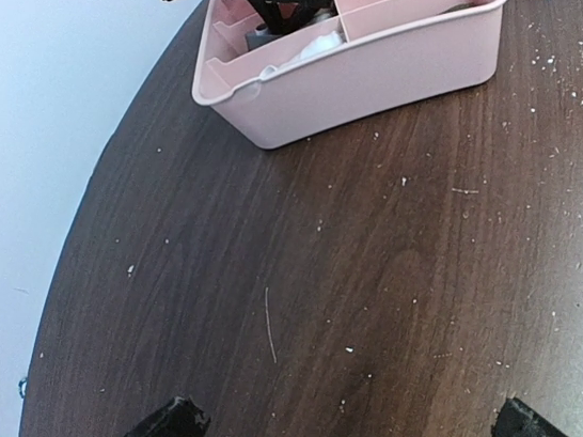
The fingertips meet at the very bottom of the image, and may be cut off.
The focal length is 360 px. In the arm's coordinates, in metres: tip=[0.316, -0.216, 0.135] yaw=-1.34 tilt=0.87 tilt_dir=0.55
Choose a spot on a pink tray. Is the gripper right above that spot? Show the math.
Pink tray: pixel (407, 51)
Spot straight below the gripper: (413, 398)
Error right in the image ≈ 0.022 m
Error up in the image ≈ 0.207 m
Image right, in the arm's axes = (cos(yaw), sin(yaw)) = (cos(-1.34), sin(-1.34)) = (0.229, -0.973)
Image up, in the arm's axes = (-sin(yaw), cos(yaw)) = (0.973, 0.229)
Move = error right × image right + error up × image up = 0.022 × (0.229, -0.973) + 0.207 × (0.973, 0.229) = (0.206, 0.026) m
Goal = tip + move = (0.316, -0.216) + (0.206, 0.026) = (0.522, -0.190) m
Distance to move = √(0.206² + 0.026²) = 0.208 m
Lined up (within 0.02 m)? 0.208 ≥ 0.02, so no
